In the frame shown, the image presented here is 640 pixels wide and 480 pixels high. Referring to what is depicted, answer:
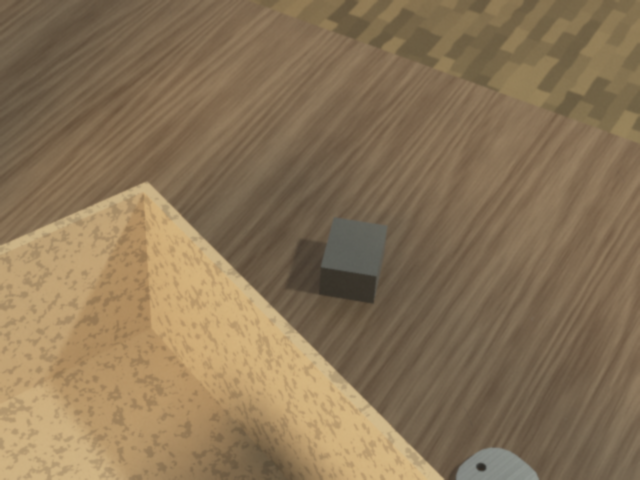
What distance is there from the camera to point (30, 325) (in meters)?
0.478

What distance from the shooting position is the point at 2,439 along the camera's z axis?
481mm

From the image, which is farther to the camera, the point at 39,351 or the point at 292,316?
the point at 292,316

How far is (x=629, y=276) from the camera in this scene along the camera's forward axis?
562mm

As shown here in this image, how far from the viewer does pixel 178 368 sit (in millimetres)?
509

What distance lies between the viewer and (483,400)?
1.670ft

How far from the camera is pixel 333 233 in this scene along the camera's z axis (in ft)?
1.802

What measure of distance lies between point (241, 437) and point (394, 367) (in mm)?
70

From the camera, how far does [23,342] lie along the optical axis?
0.481 metres

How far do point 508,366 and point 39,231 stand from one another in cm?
19.1

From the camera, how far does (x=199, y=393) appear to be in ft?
1.644

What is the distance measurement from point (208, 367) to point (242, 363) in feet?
0.102

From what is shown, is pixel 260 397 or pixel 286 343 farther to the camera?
pixel 260 397

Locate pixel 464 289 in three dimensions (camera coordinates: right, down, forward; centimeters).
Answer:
(6.0, 2.1, 55.2)

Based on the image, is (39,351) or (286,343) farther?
(39,351)

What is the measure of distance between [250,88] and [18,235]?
144 millimetres

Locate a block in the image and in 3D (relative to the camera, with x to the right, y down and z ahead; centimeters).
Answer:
(353, 260), at (1.4, 0.8, 53.8)

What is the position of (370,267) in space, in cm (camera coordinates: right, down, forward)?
(2.0, 1.1, 53.6)
